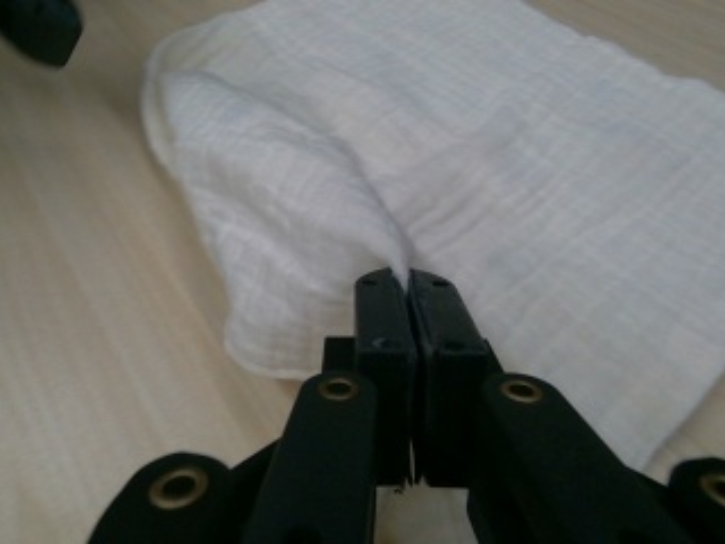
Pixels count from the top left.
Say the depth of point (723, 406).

0.150 m

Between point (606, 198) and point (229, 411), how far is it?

0.163 m

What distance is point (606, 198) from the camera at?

0.198 m

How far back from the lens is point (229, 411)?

0.153 m

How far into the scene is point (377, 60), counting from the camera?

0.255 m

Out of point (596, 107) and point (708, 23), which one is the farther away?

point (708, 23)

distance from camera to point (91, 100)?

0.244 m

